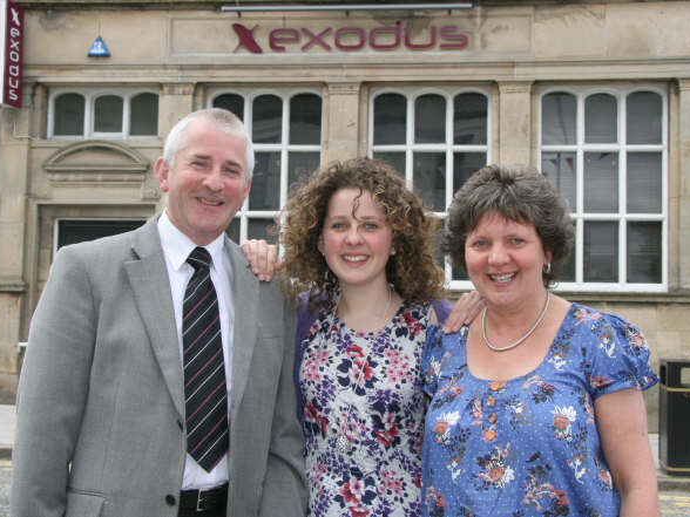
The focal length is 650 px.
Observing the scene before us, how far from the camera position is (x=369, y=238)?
8.91 feet

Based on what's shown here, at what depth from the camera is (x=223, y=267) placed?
2.60 metres

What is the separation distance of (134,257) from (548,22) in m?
10.0

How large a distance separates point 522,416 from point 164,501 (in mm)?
1184

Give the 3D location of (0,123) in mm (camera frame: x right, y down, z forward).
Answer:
(-6023, -2360, 11345)

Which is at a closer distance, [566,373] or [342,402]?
[566,373]

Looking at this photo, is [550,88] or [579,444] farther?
[550,88]

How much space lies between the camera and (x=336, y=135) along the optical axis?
10976mm

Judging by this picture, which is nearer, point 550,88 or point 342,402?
point 342,402

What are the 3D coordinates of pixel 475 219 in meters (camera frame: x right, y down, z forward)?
(0.47, -0.14, 2.36)

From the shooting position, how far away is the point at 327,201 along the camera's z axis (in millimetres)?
2873

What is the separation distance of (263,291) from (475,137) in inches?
362

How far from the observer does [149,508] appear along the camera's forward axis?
2.10 m

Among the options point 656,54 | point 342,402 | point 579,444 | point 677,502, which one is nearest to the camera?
point 579,444

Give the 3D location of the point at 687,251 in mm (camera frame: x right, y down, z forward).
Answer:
(5419, -112, 10317)

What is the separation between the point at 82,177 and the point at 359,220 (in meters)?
9.80

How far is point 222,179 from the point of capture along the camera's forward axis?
8.00 ft

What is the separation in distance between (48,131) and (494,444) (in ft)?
37.8

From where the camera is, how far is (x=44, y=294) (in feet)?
7.18

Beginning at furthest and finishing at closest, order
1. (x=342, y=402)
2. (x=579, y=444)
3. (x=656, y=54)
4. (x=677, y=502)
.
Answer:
(x=656, y=54), (x=677, y=502), (x=342, y=402), (x=579, y=444)

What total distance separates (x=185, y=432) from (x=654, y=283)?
1028cm

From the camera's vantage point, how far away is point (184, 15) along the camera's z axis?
11131mm

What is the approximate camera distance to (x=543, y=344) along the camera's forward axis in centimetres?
222
